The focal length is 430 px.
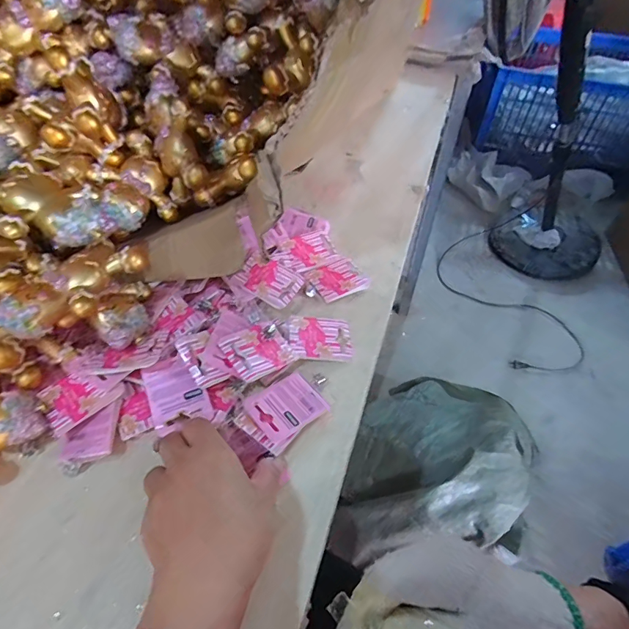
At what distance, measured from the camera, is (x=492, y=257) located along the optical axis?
2.06 metres

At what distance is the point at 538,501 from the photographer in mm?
1187

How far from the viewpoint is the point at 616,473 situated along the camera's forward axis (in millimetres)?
1238

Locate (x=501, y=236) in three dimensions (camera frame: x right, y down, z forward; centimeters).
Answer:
(91.5, -38.1, 212.5)

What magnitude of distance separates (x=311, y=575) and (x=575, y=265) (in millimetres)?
2387

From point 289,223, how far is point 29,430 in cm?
33.2

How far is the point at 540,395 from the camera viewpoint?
1.53 metres

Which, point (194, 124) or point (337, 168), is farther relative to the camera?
point (337, 168)

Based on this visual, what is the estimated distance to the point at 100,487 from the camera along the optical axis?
13.08 inches

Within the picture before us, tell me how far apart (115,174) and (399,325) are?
1.24 m

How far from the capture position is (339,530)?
32.49 inches

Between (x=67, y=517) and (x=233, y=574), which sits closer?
(x=233, y=574)

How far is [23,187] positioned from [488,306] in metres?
1.64

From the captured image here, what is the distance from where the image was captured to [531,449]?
3.363 feet

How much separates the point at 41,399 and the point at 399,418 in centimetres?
74.9

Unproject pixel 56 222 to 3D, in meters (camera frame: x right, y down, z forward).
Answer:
(-0.204, -0.073, 0.345)

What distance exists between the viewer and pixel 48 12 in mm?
435

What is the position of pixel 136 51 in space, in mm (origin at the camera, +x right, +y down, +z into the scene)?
(-181, -267, 442)

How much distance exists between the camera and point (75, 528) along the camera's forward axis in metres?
0.32

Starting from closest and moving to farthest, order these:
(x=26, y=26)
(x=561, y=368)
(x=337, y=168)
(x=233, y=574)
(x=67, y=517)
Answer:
1. (x=233, y=574)
2. (x=67, y=517)
3. (x=26, y=26)
4. (x=337, y=168)
5. (x=561, y=368)

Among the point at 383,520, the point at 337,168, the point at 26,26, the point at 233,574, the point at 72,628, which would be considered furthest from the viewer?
the point at 383,520

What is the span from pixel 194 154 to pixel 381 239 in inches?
9.57

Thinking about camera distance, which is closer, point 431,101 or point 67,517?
point 67,517
